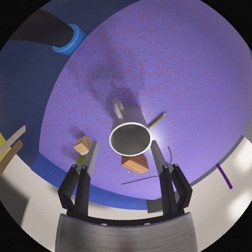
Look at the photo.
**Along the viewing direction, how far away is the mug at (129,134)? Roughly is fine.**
The mug at (129,134) lies at roughly 0.26 meters from the camera.

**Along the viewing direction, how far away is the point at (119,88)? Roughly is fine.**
The point at (119,88) lies at roughly 0.21 meters from the camera.

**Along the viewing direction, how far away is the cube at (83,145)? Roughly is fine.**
The cube at (83,145) lies at roughly 0.25 meters from the camera.

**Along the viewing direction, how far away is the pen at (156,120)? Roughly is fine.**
The pen at (156,120) lies at roughly 0.25 meters from the camera.

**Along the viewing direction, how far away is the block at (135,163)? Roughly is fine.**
The block at (135,163) lies at roughly 0.27 meters from the camera.

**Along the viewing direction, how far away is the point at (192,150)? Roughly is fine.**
The point at (192,150) lies at roughly 0.34 meters from the camera.

